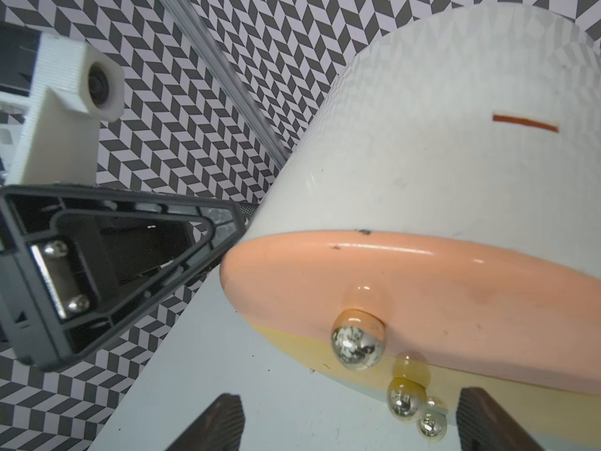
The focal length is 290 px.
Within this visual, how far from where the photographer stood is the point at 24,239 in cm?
11.6

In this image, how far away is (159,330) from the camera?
575 mm

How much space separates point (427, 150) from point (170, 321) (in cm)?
61.0

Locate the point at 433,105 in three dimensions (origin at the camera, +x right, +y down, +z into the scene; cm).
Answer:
(5.1, -4.2, 10.6)

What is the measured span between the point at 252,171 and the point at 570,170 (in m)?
0.687

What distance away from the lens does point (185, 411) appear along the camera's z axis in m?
0.402

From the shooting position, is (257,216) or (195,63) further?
(195,63)

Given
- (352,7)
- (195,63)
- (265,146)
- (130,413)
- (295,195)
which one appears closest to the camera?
(295,195)

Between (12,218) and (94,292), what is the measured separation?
3.7 cm

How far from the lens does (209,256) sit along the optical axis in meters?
0.136

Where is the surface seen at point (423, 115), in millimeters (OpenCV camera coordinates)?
(46, -38, 105)

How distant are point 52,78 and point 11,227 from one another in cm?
7.8

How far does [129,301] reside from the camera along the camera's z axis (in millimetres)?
130

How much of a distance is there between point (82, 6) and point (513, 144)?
2.041 feet

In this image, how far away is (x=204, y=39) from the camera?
0.582 meters

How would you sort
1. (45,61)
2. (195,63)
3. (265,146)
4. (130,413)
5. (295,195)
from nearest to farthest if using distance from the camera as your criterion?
(295,195) → (45,61) → (130,413) → (195,63) → (265,146)

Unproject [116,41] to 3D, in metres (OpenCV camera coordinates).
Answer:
(-0.300, -0.281, 0.508)

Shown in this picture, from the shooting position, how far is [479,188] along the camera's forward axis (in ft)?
0.256

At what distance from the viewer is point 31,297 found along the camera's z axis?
0.117 meters

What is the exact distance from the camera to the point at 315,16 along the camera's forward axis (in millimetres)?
438

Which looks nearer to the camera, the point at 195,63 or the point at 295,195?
the point at 295,195

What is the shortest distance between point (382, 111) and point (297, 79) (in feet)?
1.576

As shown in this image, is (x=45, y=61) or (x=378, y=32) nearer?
(x=45, y=61)
